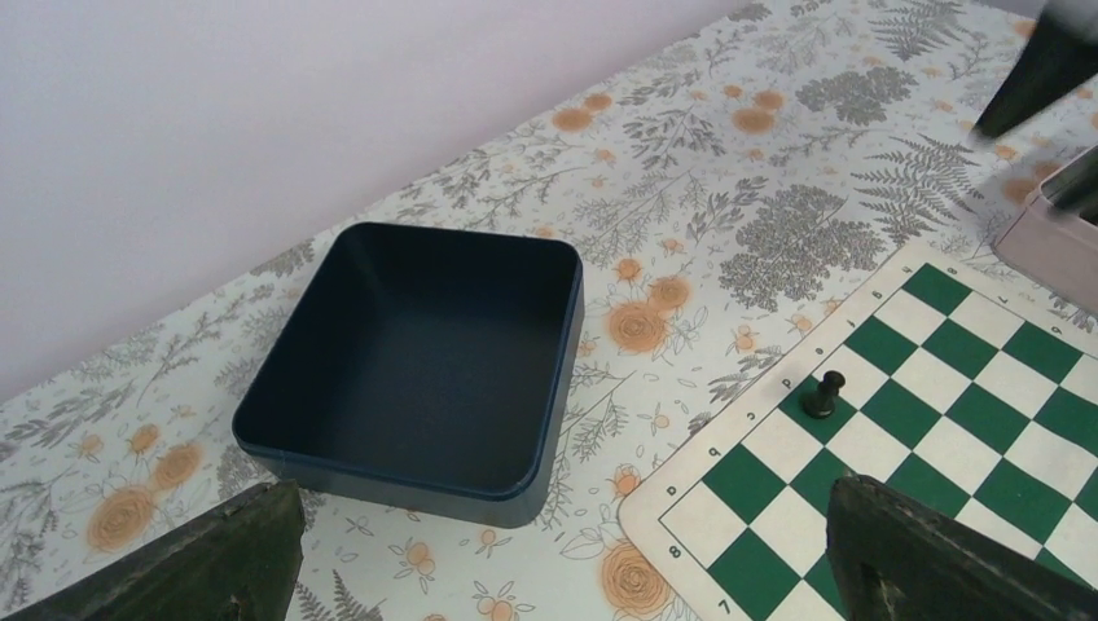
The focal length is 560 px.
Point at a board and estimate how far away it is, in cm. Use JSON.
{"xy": [962, 421], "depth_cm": 35.3}
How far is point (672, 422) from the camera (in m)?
0.368
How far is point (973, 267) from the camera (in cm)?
42.8
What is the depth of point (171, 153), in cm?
40.1
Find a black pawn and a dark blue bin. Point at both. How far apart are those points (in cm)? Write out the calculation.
Black pawn: at (817, 401), depth ~ 35.3 cm
Dark blue bin: at (402, 408), depth ~ 39.0 cm
Offset in the image plane ~ 27.3 cm
Depth offset = 39.0 - 35.3 = 3.7 cm
Distance = sqrt(offset in the image plane**2 + depth offset**2) = sqrt(27.3**2 + 3.7**2) = 27.5 cm
